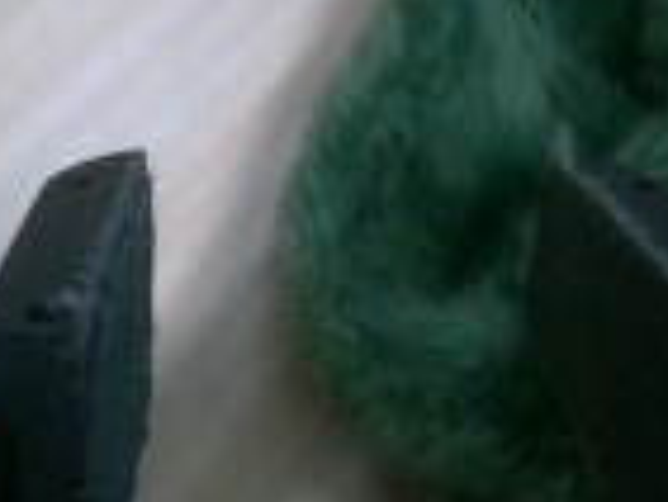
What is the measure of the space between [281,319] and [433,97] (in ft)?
0.118

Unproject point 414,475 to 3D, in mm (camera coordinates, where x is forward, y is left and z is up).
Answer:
(132, -10, -28)

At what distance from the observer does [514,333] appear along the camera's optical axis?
120 mm

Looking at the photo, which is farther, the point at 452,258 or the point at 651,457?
the point at 452,258

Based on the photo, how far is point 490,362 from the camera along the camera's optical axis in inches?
4.65

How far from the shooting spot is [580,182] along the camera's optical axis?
94 mm

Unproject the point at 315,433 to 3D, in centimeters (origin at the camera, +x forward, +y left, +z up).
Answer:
(13.5, 0.3, -2.3)

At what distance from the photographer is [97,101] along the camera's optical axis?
14.3 centimetres

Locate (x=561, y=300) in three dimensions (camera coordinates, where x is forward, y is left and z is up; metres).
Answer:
(0.098, -0.021, -0.004)

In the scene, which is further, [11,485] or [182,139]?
[182,139]

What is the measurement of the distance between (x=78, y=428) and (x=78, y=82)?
80 mm

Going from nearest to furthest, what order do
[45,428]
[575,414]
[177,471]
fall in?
[45,428], [575,414], [177,471]

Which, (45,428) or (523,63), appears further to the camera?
(523,63)

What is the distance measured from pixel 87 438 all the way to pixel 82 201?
2.4 cm

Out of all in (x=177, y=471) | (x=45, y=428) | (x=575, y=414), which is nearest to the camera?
(x=45, y=428)

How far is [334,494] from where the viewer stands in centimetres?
13.3

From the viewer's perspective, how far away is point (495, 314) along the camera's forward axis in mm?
123

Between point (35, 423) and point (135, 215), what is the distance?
1.06 inches

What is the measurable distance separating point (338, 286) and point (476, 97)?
1.28 inches

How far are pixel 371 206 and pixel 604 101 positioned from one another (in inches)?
1.54

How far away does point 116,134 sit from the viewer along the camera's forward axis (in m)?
0.142

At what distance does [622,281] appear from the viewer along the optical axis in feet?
0.282

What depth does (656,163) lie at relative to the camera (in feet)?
0.368
